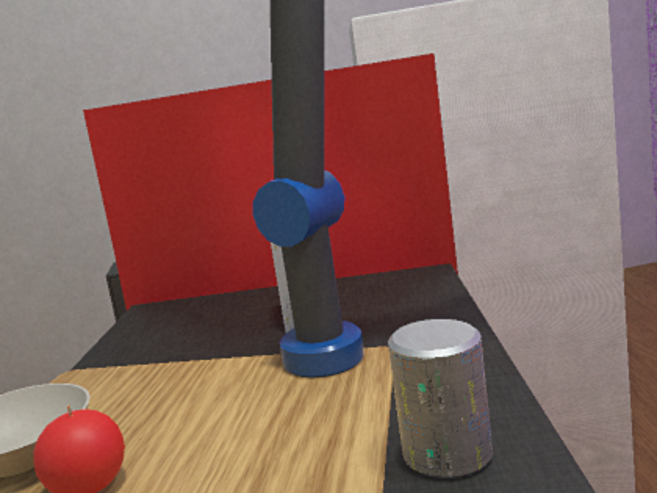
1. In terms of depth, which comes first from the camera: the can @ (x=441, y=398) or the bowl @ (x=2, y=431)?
That would be the can.
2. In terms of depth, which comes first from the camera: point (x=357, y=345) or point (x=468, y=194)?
That would be point (x=357, y=345).
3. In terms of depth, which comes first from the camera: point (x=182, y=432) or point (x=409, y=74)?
That would be point (x=182, y=432).
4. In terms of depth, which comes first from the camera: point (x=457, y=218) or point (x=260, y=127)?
That would be point (x=260, y=127).
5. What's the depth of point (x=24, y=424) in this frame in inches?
Somewhere near 27.8 inches.
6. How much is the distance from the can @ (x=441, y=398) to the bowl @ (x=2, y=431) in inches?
My estimate is 19.0 inches.
